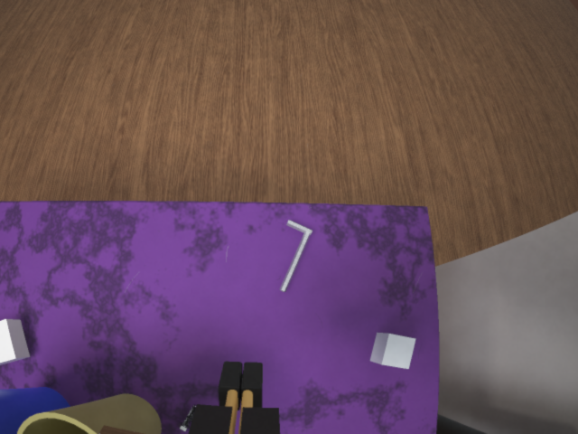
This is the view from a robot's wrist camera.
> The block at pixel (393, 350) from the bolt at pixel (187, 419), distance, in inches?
6 inches
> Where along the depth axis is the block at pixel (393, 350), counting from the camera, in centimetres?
Around 21 centimetres.
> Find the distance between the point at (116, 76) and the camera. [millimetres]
Estimated at 1157 millimetres.
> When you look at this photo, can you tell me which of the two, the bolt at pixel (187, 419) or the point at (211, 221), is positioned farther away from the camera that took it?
The point at (211, 221) is farther.
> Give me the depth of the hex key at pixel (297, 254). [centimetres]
24 centimetres, roughly.
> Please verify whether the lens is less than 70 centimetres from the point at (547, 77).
no
